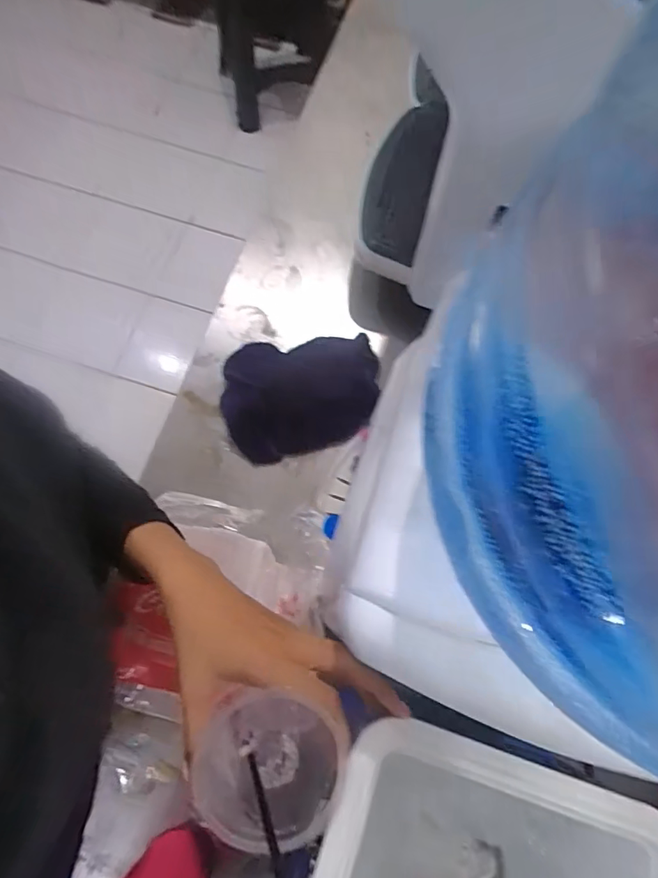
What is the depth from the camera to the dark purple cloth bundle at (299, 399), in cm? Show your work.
Opposite edges: (220, 398), (378, 398)
Real size parallel to the image plane ≈ 20.4 cm
Apparent size = 378 − 220 = 158 px
Focal length ≈ 500 px
Depth = focal length × real size / apparent size = 500 × 20.4 / 158 = 64.6 cm
